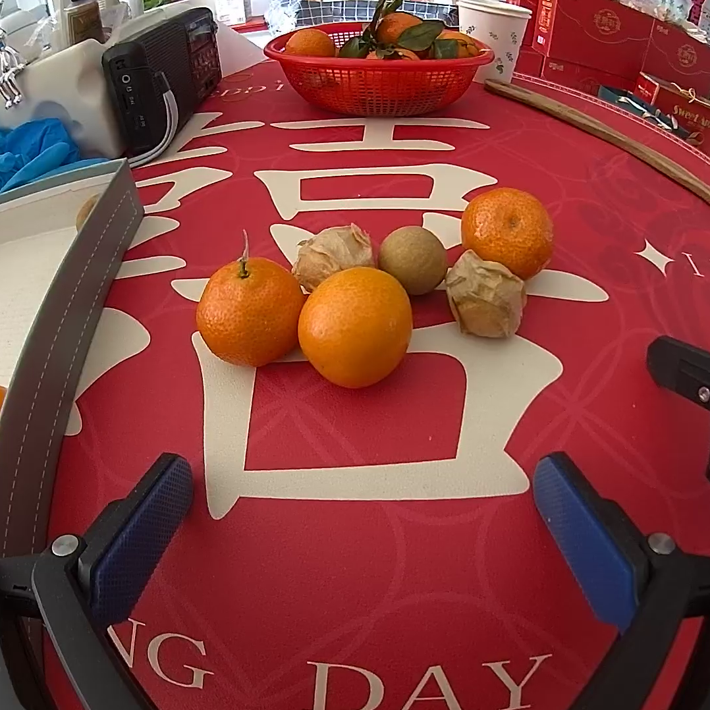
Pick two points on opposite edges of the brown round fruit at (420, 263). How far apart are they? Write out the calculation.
Physical span ≈ 2.4 cm
Edge pixels: (389, 235), (441, 281)
Span in pixels = √((441 - 389)² + (281 - 235)²) = 69 px
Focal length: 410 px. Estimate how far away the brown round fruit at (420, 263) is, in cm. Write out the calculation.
Depth = focal length · physical span / span in pixels = 410 · 2.4 / 69 = 14.3 cm
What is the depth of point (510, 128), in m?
0.251
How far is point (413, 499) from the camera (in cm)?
10.9
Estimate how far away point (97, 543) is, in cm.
6.2
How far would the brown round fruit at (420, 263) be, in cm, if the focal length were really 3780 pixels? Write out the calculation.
Depth = focal length · physical span / span in pixels = 3780 · 2.4 / 69 = 131.5 cm
